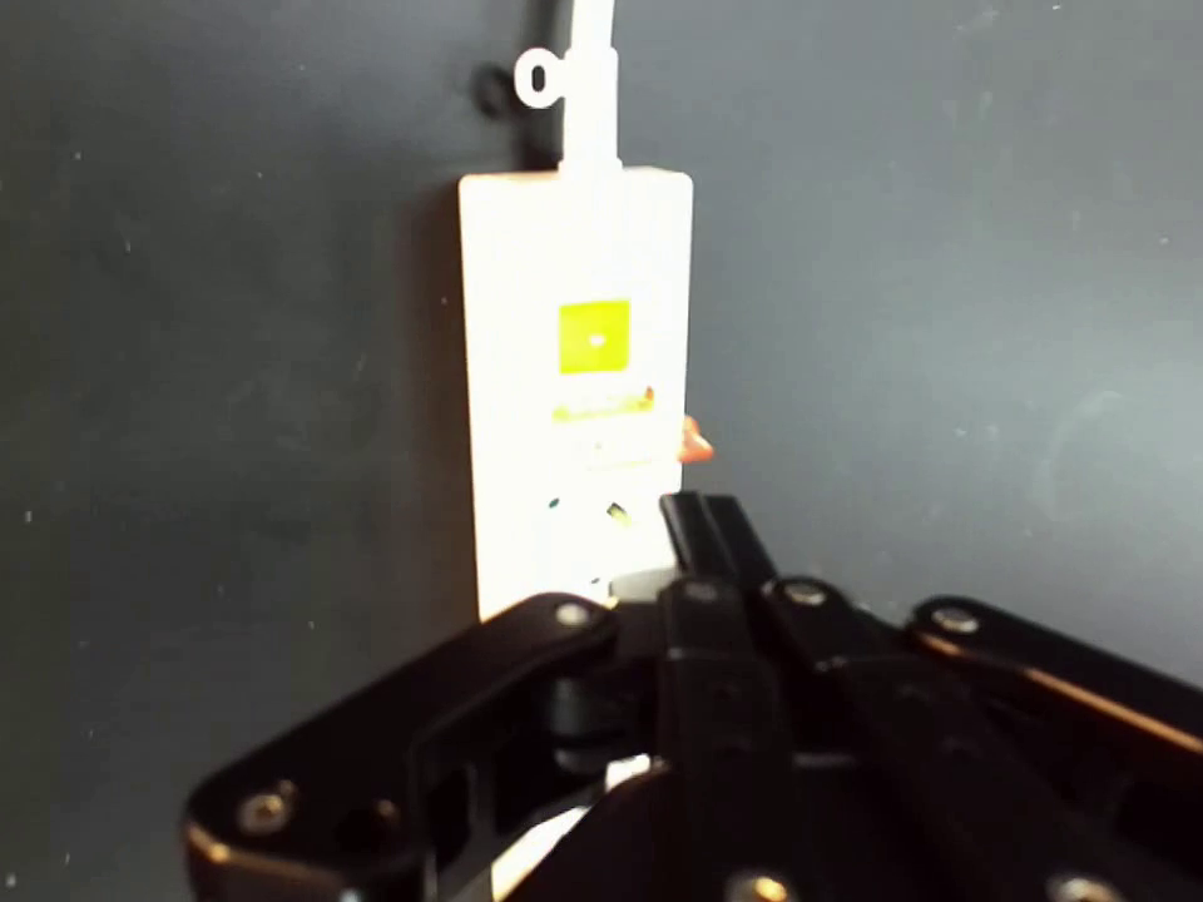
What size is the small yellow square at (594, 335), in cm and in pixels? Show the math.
True size ≈ 1.8 cm
Edges: (593, 302), (596, 372)
Size in the image = sqrt((596 - 593)^2 + (372 - 302)^2) = 70 px
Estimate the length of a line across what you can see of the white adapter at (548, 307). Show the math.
True size ≈ 6.0 cm
Edges: (464, 311), (687, 303)
Size in the image = sqrt((687 - 464)^2 + (311 - 303)^2) = 223 px
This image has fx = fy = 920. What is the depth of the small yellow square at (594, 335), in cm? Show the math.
Distance from the camera = focal length * true size / size in the image = 920 * 1.8 / 70 = 23.7 cm
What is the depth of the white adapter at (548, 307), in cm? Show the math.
Distance from the camera = focal length * true size / size in the image = 920 * 6.0 / 223 = 24.8 cm
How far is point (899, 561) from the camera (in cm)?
36.4
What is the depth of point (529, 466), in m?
0.248
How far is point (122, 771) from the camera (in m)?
0.271
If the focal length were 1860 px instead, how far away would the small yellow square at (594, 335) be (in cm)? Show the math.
Distance from the camera = focal length * true size / size in the image = 1860 * 1.8 / 70 = 47.8 cm
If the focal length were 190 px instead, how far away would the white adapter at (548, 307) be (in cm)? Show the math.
Distance from the camera = focal length * true size / size in the image = 190 * 6.0 / 223 = 5.1 cm
